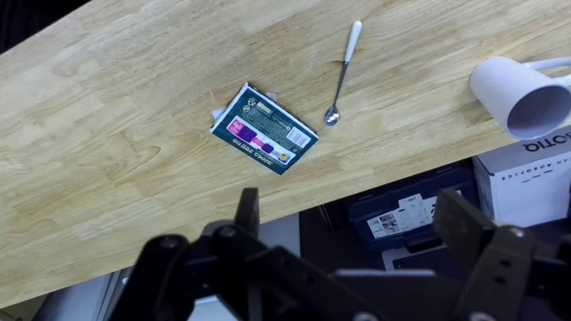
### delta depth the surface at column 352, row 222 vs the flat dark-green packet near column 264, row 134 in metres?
~0.548 m.

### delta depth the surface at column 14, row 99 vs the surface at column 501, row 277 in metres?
~0.481 m.

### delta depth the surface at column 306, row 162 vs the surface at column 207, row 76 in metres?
~0.102 m.

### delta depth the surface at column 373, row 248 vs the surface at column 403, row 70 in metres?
~0.599 m.

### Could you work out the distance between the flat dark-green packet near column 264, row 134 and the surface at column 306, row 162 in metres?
~0.118 m.

